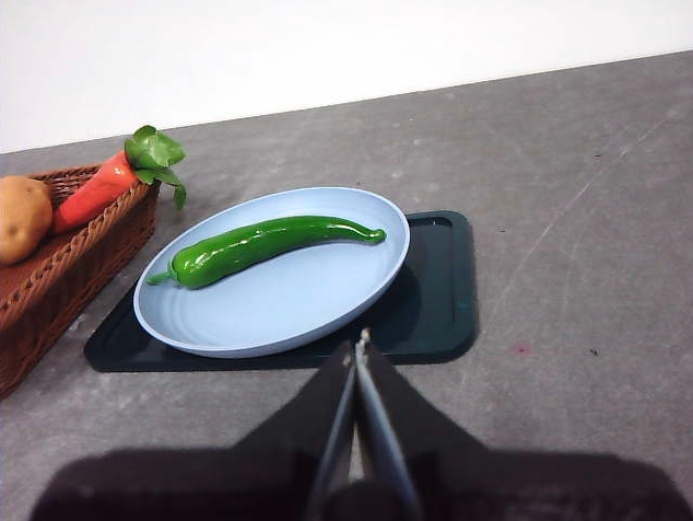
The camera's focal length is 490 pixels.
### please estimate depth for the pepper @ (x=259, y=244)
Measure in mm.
about 381 millimetres

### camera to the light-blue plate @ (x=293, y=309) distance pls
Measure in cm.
about 33.9 centimetres

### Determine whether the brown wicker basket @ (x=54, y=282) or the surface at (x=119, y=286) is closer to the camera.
the brown wicker basket @ (x=54, y=282)

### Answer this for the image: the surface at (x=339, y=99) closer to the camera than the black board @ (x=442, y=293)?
no

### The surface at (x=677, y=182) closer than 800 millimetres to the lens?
yes

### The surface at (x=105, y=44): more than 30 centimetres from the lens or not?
yes

